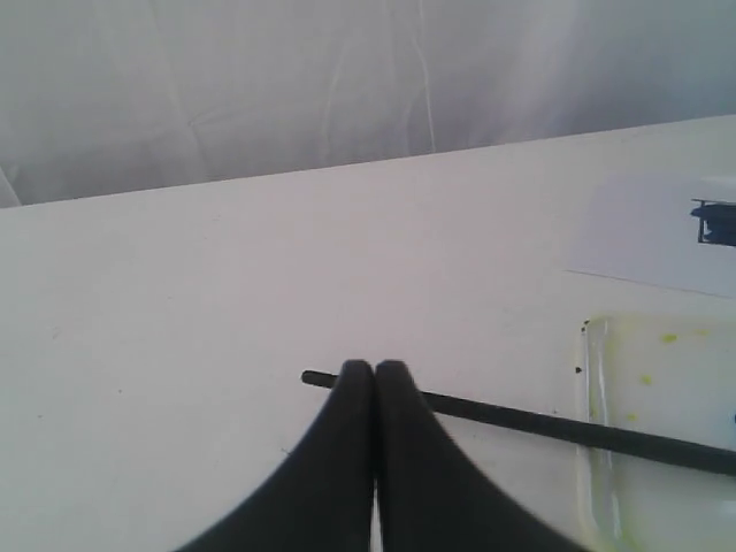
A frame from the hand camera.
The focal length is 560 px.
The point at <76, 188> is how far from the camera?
Approximately 79.3 cm
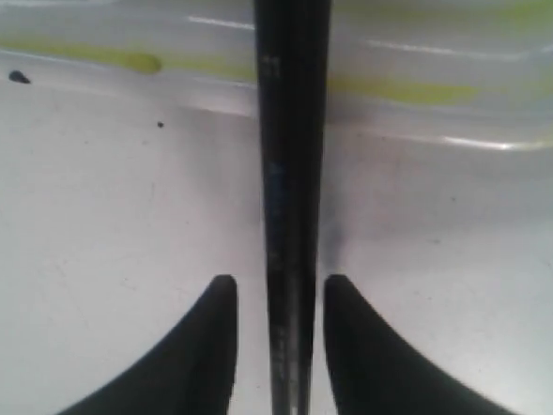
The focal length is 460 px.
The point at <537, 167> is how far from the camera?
Approximately 9.2 cm
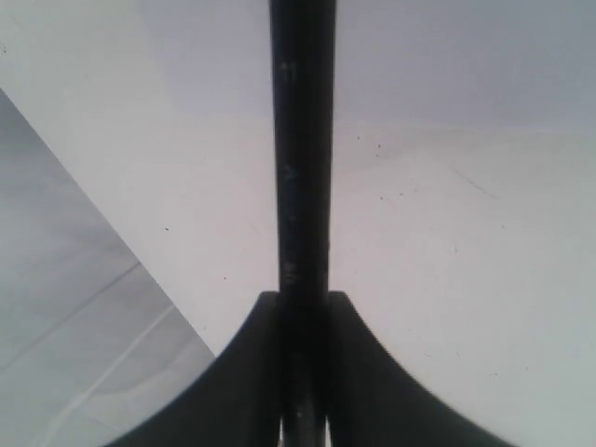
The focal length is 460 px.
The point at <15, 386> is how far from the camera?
Approximately 32.4 cm
